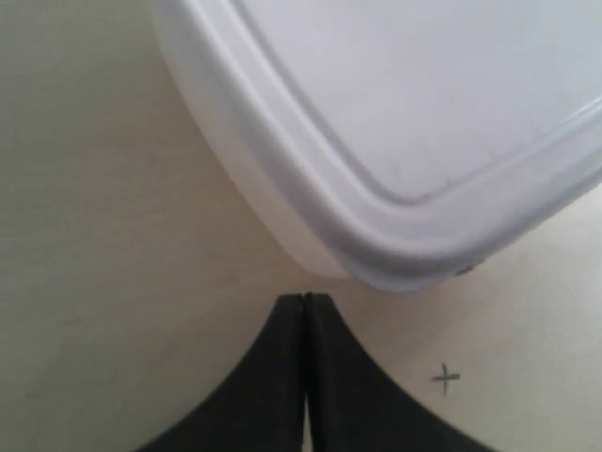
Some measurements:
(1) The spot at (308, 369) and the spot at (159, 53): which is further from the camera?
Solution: spot at (159, 53)
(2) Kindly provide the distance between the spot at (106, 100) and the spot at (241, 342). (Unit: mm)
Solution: 90
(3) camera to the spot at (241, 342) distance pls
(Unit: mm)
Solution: 144
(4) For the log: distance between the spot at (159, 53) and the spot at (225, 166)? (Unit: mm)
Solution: 48
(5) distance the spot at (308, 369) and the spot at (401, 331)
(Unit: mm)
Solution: 64
